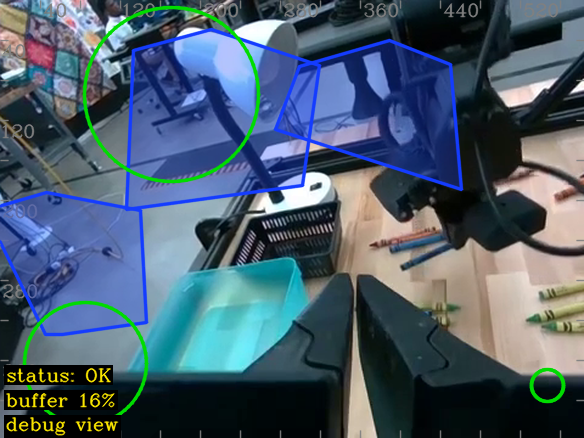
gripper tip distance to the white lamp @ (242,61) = 436mm
